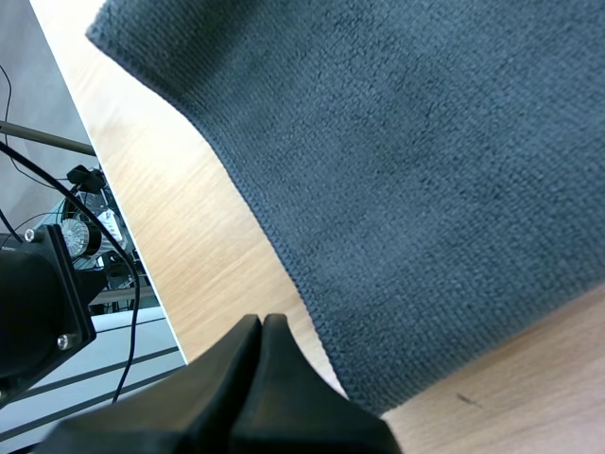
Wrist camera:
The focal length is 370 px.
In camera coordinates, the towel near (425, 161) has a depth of 11.1 centimeters.
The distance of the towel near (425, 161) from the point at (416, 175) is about 0.5 centimeters.
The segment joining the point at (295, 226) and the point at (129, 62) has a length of 8.6 centimeters.
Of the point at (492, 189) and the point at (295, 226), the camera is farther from the point at (295, 226).
